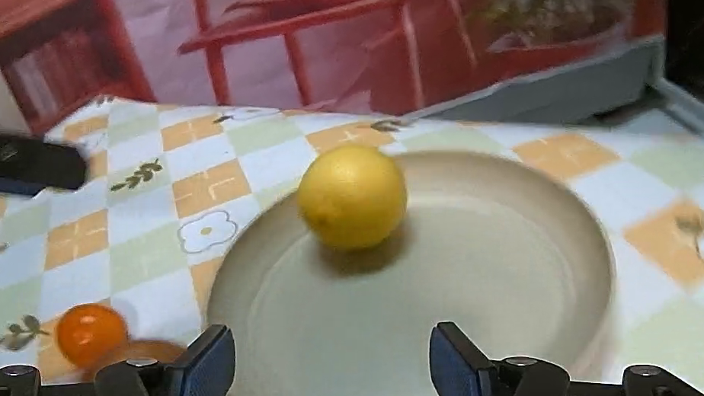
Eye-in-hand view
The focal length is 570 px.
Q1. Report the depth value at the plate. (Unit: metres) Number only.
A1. 0.275

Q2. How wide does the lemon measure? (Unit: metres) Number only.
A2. 0.059

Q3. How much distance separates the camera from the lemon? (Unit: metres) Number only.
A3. 0.290

